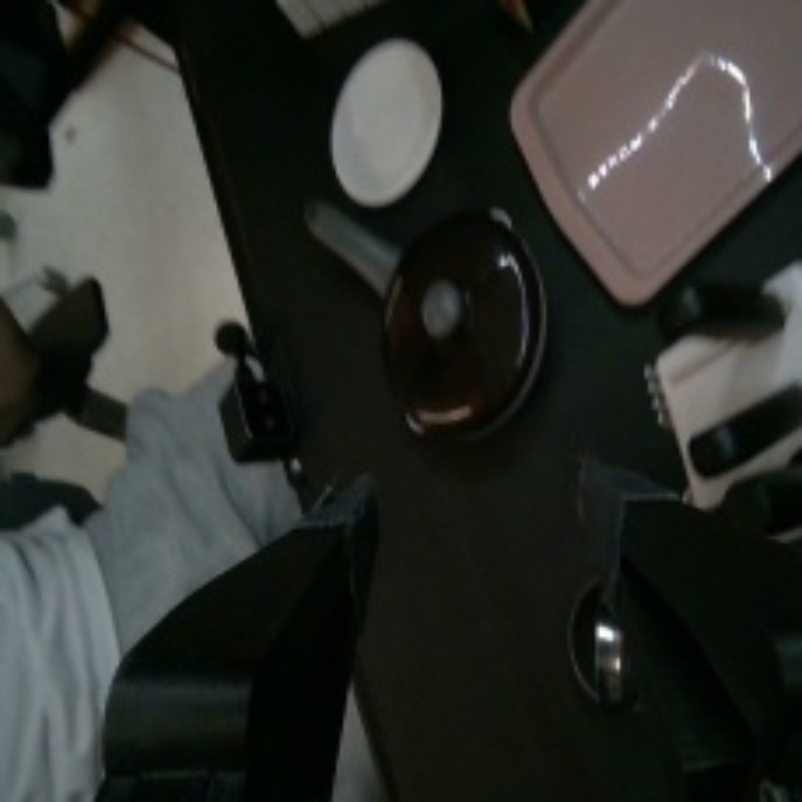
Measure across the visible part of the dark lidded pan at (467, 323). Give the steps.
True span ≈ 10.2 cm
Edge pixels: (387, 325), (528, 255)
Apparent span = √((528 − 387)² + (325 − 255)²) = 157 px
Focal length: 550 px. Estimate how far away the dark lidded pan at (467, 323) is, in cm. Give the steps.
Distance = focal length × true span / apparent span = 550 × 10.2 / 157 = 35.7 cm
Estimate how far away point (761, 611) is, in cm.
7.6
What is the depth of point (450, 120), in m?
0.42
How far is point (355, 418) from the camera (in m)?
0.43
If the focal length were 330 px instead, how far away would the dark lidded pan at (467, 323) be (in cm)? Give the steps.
Distance = focal length × true span / apparent span = 330 × 10.2 / 157 = 21.4 cm
